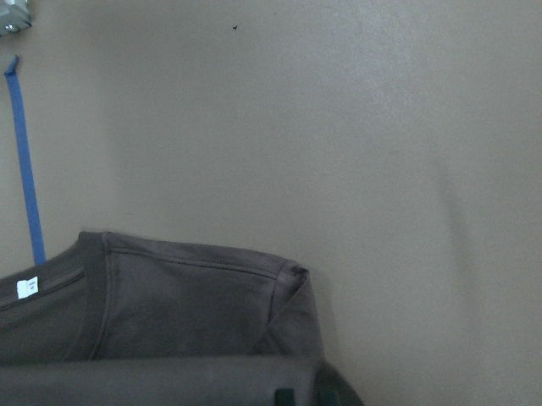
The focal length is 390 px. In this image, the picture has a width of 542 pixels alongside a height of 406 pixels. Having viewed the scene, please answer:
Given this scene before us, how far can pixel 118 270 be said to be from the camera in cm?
28.4

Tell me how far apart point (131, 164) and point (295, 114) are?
125 mm

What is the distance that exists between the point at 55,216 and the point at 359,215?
0.225 metres

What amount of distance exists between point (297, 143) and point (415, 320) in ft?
0.456

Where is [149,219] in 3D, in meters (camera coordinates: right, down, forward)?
(-0.089, 0.013, 0.283)

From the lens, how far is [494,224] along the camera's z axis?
0.246 m

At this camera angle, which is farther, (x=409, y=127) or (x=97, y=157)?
(x=97, y=157)

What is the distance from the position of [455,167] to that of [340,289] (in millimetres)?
108

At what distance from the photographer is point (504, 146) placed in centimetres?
24.9

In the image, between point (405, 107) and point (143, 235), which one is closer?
point (405, 107)

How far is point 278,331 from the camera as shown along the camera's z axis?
0.840ft

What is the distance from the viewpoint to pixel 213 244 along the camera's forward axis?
27.4 cm

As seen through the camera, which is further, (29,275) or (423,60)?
(29,275)

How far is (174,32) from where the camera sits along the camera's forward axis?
0.957 feet

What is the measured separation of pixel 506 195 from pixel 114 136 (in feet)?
0.896

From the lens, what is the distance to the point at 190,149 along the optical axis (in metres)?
0.282

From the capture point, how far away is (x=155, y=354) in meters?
0.274

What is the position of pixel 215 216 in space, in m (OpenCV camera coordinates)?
(-0.040, 0.010, 0.275)

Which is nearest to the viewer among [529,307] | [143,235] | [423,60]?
[529,307]

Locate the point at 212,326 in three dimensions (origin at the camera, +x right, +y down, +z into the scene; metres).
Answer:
(-0.041, 0.085, 0.268)

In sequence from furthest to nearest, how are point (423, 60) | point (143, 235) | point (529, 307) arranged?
point (143, 235)
point (423, 60)
point (529, 307)

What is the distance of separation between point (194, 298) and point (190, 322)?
0.67 inches

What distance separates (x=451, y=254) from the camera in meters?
0.249
